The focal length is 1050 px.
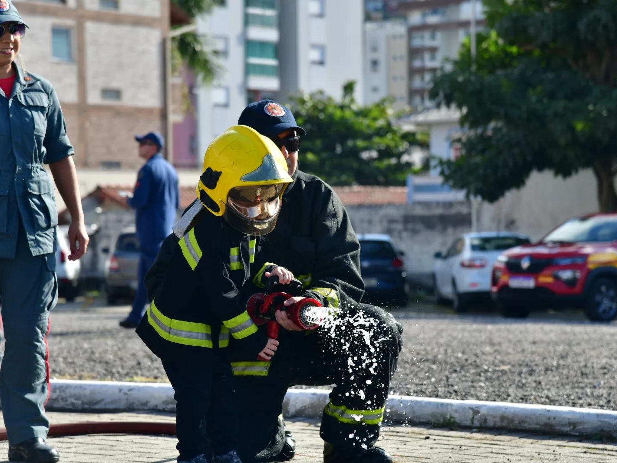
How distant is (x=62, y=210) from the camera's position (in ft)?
96.6

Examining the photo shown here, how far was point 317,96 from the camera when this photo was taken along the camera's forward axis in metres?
59.6

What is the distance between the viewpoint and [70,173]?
5.34m

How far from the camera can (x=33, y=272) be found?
4971 millimetres

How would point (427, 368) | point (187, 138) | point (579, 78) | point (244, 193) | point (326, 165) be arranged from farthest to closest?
point (187, 138), point (326, 165), point (579, 78), point (427, 368), point (244, 193)

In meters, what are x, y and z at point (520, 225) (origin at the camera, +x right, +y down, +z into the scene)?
(5.77, -0.16, 28.71)

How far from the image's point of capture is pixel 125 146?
4061 centimetres

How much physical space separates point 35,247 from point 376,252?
608 inches

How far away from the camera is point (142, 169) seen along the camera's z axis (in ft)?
34.0

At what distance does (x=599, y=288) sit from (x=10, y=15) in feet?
39.5

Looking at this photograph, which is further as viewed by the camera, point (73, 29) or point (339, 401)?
point (73, 29)

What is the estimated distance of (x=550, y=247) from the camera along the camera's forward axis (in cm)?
1599

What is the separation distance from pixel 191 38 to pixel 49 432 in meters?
35.7

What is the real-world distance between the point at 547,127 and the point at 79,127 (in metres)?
23.4

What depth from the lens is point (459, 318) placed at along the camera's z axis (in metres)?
15.6

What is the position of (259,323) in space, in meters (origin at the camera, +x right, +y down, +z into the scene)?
(-0.20, 0.37, 4.26)

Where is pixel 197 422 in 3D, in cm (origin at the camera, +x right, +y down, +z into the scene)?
(-44, 76, 420)

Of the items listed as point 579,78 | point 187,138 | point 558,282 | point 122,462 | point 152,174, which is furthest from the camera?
point 187,138

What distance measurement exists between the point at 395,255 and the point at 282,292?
1612 cm

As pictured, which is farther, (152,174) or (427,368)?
(152,174)

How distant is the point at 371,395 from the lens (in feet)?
14.6

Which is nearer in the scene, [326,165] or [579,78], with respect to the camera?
[579,78]

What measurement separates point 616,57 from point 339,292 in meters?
18.7
